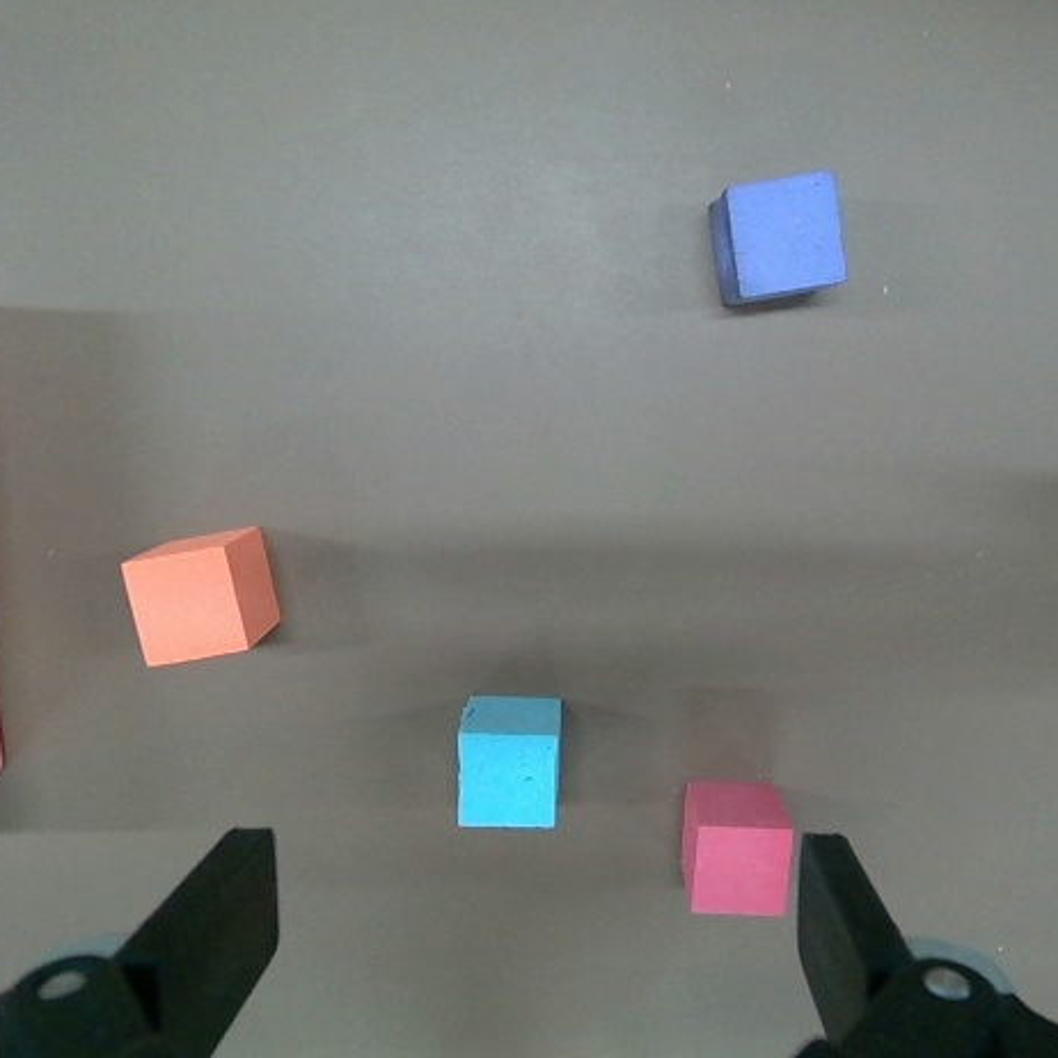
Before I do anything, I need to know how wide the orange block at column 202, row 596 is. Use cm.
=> Just about 8 centimetres.
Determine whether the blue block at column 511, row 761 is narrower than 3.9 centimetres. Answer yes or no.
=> no
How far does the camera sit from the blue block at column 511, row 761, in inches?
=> It's 20 inches away.
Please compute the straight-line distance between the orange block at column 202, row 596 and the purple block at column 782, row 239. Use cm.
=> Straight line: 37 centimetres.
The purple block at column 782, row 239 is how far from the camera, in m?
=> 0.47 metres from the camera.
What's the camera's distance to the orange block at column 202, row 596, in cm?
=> Around 50 centimetres.
